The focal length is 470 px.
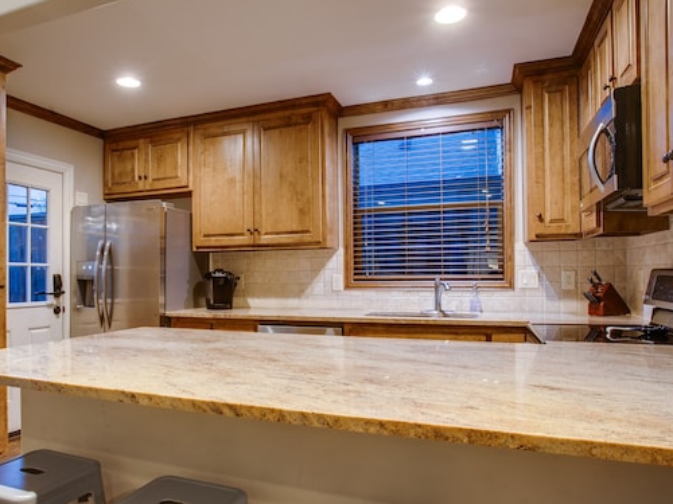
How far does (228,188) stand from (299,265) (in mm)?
807

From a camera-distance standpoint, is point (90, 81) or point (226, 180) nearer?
point (90, 81)

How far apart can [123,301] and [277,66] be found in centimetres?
195

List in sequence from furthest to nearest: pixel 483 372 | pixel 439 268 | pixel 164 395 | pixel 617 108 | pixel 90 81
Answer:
1. pixel 439 268
2. pixel 90 81
3. pixel 617 108
4. pixel 483 372
5. pixel 164 395

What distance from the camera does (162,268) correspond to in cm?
324

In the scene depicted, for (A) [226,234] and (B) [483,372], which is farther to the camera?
(A) [226,234]

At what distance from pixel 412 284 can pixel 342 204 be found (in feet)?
2.63

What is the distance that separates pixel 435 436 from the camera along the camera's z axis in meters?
0.72

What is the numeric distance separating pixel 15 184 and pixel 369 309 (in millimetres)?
2674

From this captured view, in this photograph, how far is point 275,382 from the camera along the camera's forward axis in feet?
3.25

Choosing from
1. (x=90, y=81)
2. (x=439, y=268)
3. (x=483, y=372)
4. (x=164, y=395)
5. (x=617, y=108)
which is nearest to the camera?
(x=164, y=395)

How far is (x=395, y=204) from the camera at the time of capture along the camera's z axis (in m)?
3.56

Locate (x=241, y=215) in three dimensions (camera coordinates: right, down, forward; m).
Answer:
(-0.71, -0.27, 3.47)

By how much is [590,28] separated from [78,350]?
8.78 ft

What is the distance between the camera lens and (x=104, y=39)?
2.39m

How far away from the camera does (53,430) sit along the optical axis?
145 cm

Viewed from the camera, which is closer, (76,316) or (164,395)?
(164,395)

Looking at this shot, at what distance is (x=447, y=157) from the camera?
11.3ft

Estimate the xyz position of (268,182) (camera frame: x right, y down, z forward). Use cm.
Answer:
(-50, -51, 342)

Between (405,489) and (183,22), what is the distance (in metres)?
2.23

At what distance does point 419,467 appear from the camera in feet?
3.45

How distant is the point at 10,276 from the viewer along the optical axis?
3119 millimetres

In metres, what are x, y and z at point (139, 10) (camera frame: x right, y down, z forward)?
(-0.91, -1.12, 2.13)
